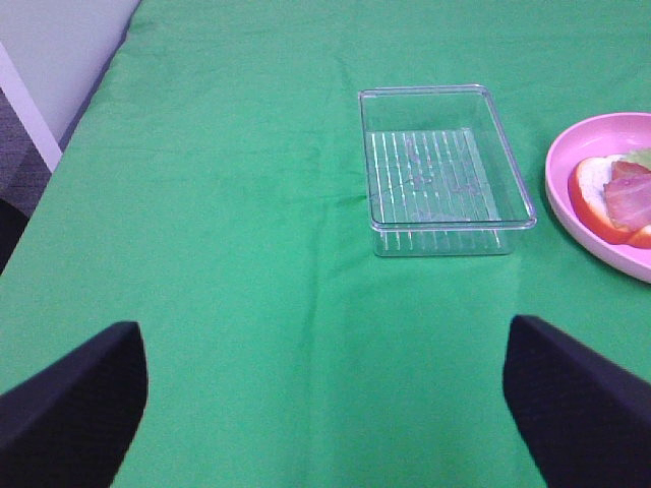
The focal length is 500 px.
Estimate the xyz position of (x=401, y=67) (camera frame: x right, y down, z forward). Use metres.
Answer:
(0.098, -0.195, 0.636)

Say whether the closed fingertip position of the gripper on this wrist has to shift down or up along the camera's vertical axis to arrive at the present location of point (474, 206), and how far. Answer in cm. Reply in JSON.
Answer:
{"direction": "up", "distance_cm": 4.6}

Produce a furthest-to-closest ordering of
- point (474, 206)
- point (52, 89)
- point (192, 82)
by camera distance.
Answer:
point (192, 82), point (52, 89), point (474, 206)

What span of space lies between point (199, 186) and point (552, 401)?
17.47 inches

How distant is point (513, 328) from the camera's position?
11.7 cm

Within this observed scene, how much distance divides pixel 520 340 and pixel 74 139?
0.56 meters

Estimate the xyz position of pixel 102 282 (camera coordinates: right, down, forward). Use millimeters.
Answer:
(-189, 51, 432)

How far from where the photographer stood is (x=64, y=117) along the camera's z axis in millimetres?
594

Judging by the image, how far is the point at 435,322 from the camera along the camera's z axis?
0.40 meters

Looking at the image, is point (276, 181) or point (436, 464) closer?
point (436, 464)

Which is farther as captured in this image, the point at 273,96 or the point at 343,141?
the point at 273,96

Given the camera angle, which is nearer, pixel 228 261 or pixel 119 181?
pixel 228 261

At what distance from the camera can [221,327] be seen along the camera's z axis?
40.0 cm

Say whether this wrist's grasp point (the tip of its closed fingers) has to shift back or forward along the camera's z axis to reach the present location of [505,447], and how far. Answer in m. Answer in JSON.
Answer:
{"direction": "forward", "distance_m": 0.218}

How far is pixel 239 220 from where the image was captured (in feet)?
1.55

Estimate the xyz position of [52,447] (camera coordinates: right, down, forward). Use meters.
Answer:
(-0.044, 0.037, 0.082)

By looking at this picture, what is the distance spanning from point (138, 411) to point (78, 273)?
36.4 centimetres

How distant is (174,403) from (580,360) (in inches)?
12.85

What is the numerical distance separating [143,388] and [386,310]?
30.5cm

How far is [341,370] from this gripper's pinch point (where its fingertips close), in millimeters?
267

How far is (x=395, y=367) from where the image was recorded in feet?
1.24

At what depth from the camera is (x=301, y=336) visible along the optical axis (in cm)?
39.4

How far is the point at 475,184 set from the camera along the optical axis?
1.632 feet

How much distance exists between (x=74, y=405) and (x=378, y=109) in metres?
0.48

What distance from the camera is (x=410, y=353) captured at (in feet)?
1.26

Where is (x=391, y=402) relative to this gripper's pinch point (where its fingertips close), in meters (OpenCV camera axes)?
(0.048, 0.097, 0.239)

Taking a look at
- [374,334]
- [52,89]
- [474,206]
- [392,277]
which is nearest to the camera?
[374,334]
